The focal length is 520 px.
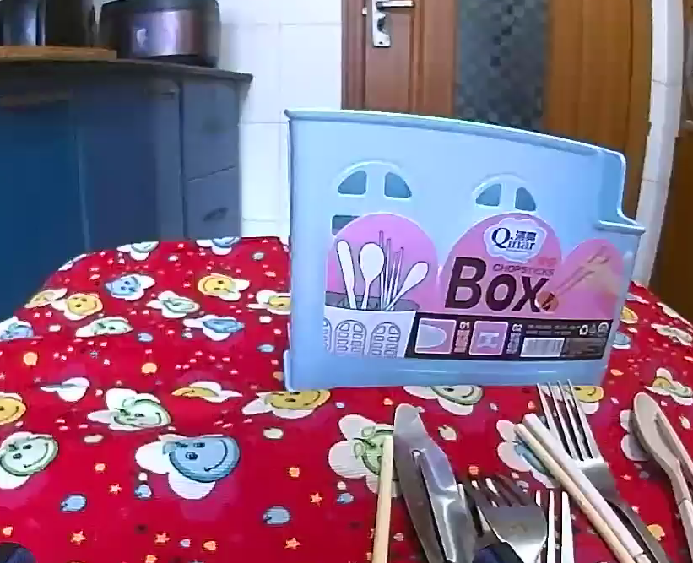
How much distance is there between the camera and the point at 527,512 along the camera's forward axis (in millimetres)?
165

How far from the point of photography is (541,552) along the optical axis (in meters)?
0.150

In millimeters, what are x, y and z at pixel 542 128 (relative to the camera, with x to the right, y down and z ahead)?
(542, -437, 1328)

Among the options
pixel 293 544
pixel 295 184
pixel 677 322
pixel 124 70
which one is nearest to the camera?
pixel 293 544

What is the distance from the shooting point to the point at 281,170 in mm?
1465

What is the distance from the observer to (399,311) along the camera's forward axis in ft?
0.793

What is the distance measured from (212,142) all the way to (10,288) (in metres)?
0.744

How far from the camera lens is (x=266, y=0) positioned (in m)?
1.307

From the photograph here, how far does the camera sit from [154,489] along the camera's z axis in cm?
16.9

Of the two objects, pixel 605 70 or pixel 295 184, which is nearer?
pixel 295 184

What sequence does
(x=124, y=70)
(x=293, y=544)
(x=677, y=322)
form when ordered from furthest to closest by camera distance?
(x=124, y=70), (x=677, y=322), (x=293, y=544)

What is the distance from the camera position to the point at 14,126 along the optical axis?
0.558m

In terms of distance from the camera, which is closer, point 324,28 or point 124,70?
point 124,70

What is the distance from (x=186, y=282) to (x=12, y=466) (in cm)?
23.6

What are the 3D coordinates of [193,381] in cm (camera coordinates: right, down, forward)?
(-8.1, 5.2, 26.4)

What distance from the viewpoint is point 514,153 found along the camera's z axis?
22.3 cm

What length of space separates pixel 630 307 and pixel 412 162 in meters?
0.309

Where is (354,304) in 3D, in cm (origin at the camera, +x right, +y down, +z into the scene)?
(0.4, 1.0, 24.0)

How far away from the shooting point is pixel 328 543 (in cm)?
15.9

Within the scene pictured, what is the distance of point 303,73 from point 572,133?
0.743 meters

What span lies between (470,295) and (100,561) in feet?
0.630

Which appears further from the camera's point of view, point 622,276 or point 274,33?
point 274,33

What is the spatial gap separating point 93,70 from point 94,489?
75.0 centimetres
